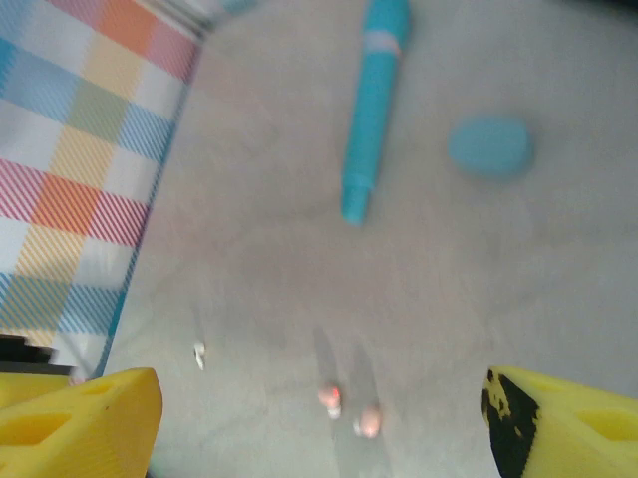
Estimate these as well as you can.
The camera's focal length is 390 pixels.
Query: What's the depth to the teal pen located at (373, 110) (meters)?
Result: Around 0.361 m.
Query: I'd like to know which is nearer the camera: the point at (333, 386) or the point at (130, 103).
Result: The point at (333, 386) is in front.
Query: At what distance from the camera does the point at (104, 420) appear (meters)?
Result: I'd estimate 0.071 m.
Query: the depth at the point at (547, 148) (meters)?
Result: About 0.275 m.
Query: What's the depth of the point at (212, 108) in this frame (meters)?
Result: Roughly 0.650 m from the viewpoint.
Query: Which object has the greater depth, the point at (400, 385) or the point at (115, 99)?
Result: Looks like the point at (115, 99).
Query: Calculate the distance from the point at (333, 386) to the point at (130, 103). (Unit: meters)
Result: Estimated: 0.652 m.
